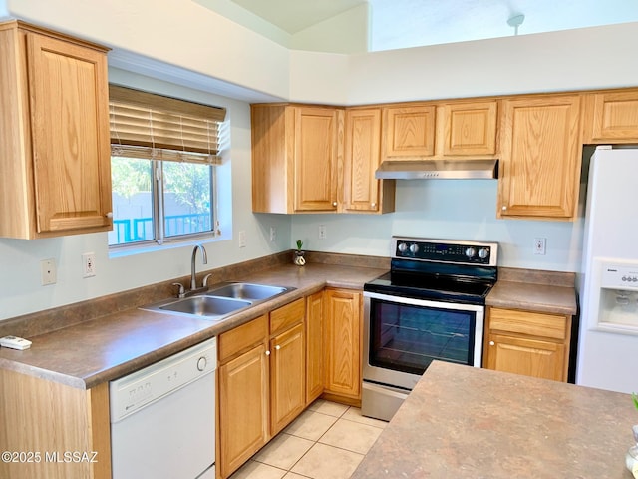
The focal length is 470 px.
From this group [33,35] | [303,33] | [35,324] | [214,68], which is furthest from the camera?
[303,33]

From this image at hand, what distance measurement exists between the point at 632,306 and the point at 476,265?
103 centimetres

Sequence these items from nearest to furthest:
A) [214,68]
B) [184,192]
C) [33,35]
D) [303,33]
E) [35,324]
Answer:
[33,35] → [35,324] → [214,68] → [184,192] → [303,33]

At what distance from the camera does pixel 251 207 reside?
3422 millimetres

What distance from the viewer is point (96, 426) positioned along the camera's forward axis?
5.30 feet

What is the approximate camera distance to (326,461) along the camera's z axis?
2.67 meters

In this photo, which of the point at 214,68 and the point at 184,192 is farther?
the point at 184,192

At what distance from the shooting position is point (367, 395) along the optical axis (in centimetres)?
316

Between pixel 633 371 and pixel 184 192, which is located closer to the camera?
pixel 633 371

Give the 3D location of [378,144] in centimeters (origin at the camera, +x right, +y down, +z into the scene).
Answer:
(42, -67, 330)

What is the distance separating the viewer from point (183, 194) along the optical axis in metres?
2.94

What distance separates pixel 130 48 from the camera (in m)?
1.99

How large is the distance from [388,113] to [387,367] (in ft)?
5.68

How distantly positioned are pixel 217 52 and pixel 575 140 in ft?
6.96

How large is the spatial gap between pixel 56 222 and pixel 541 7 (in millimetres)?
3775

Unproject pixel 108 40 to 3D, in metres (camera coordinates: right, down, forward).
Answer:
(-0.86, -0.81, 1.89)

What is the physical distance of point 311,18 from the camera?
143 inches

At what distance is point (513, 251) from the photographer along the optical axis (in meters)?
3.26

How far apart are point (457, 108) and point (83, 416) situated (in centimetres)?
267

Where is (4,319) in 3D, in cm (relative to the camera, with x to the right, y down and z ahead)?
(-127, 32, 189)

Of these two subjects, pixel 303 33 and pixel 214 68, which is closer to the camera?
pixel 214 68

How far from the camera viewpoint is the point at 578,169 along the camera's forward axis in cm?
278

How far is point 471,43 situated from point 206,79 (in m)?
1.65
